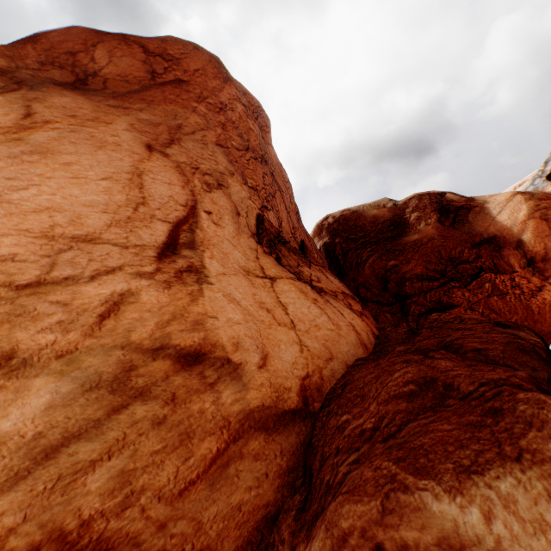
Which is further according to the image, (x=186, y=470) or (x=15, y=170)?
(x=15, y=170)

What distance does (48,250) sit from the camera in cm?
476

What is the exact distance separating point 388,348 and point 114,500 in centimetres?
618

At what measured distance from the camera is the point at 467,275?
50.8 feet

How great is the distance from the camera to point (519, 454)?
8.54 ft

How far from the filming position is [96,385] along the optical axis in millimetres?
4414

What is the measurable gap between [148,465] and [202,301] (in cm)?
266

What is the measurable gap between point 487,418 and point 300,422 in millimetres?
3068

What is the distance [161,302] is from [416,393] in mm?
4423

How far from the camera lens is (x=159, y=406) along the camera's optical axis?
4.38m

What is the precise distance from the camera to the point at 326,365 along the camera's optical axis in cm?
624

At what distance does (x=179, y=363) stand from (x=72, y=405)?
5.16 feet

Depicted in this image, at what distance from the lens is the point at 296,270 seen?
28.3ft

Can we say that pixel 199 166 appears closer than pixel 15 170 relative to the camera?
No

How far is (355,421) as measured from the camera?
14.6 ft

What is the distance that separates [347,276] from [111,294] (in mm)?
16393

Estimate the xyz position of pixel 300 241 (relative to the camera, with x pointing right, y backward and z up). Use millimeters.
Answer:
(1081, -12141, 1499)

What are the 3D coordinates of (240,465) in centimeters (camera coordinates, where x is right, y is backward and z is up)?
(-56, -445, -307)

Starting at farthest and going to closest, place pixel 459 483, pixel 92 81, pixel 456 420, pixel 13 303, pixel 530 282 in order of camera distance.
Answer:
pixel 530 282 → pixel 92 81 → pixel 13 303 → pixel 456 420 → pixel 459 483

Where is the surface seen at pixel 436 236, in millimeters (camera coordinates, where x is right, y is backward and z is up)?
(10107, -17250, 2453)

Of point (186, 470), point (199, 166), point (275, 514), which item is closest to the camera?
point (186, 470)

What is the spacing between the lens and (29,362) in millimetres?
4090

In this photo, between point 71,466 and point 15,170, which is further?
point 15,170
